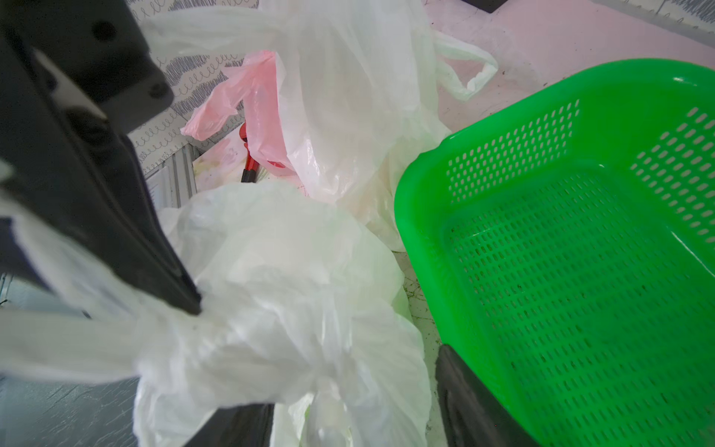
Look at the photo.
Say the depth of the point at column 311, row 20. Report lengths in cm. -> 17
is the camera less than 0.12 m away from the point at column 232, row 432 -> Yes
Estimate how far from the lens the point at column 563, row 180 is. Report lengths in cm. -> 28
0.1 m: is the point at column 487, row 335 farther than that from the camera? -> Yes
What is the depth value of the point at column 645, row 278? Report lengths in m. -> 0.23
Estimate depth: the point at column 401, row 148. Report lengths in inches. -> 9
